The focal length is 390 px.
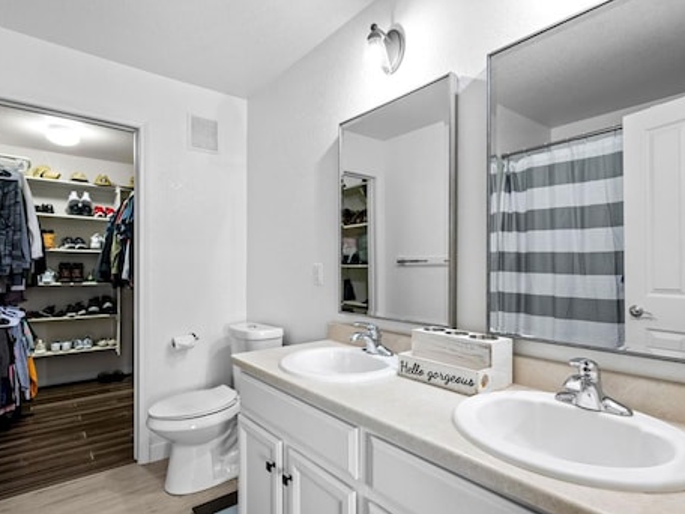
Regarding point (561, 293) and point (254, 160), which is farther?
point (254, 160)

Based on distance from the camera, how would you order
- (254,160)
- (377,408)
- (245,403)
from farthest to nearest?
(254,160), (245,403), (377,408)

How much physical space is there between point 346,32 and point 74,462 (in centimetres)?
291

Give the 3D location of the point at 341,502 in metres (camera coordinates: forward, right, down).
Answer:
(1.08, 0.00, 0.70)

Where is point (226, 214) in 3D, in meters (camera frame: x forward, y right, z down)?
(2.69, -0.81, -0.29)

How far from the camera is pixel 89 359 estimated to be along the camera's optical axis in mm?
4000

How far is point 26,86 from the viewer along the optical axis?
6.63 feet

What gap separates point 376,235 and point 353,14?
108 cm

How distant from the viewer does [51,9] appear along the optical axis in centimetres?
184

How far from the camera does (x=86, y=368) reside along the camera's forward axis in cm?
397

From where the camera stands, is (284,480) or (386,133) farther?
(386,133)

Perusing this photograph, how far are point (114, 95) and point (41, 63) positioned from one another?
36cm

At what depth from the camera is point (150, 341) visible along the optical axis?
2.32m

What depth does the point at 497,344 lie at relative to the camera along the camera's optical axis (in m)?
1.20

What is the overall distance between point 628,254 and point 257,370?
1215 millimetres

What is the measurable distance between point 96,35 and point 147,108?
0.44m

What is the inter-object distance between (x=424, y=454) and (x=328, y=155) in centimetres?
162

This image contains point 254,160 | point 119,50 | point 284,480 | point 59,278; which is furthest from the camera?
point 59,278

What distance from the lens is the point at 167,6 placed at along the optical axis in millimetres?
1852

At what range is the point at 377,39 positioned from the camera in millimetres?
1672

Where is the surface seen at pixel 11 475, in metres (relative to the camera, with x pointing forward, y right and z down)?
(2.10, -1.88, 1.24)

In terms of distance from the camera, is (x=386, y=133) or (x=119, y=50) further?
(x=119, y=50)

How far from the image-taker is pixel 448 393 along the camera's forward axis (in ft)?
3.82
